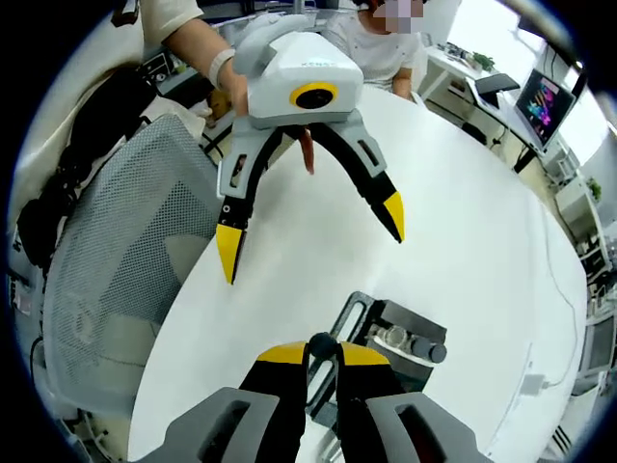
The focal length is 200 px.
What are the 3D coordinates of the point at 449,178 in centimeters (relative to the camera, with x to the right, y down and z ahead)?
(23.8, -11.9, 30.1)

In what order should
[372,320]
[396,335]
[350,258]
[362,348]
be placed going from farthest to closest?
[350,258] > [372,320] > [396,335] > [362,348]

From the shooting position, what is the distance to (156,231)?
0.203 metres

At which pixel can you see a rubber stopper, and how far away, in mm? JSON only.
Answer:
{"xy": [321, 341], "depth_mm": 118}

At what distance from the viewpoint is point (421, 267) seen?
239 mm

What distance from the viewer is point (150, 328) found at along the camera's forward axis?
0.221 metres

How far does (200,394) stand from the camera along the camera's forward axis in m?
0.166

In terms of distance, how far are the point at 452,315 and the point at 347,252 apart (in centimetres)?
16.8

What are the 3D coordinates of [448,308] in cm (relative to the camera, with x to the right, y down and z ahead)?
(17.1, 8.3, 22.0)

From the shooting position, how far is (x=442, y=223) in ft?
0.871

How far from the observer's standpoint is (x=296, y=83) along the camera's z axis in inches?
3.35

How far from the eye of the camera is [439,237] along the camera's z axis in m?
0.256

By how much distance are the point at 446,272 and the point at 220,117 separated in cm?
162.7

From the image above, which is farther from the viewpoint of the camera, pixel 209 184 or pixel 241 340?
pixel 209 184

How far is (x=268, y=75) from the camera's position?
7.8 centimetres

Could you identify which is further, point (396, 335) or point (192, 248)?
point (192, 248)

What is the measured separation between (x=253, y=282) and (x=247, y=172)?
130 mm

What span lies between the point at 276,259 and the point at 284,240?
0.085ft
